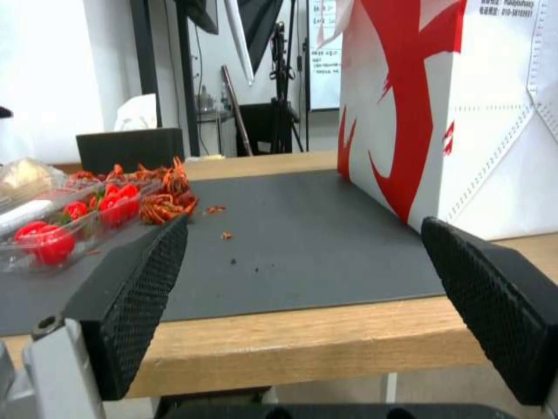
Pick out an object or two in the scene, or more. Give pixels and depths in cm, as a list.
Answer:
- takeout bag (442,116): 24.6 cm

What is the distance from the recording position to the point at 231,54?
8.767 ft

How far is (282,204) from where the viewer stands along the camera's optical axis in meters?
0.411

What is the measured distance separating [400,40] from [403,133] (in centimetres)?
7.3

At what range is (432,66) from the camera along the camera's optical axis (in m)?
0.253

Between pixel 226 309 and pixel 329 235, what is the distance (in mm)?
139

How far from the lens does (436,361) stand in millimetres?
177

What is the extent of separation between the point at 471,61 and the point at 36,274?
16.88 inches

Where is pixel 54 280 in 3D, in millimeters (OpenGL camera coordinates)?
(-214, -49, -265)

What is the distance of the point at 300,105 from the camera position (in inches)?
103.30

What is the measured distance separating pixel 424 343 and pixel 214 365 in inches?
5.17

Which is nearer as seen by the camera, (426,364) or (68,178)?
(426,364)

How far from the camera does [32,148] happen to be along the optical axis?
2.495 feet

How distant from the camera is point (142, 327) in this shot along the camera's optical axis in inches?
3.28

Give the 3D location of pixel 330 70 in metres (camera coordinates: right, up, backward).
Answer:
(0.453, 0.956, -2.561)

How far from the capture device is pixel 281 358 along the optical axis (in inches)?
6.96

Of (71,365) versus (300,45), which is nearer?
(71,365)
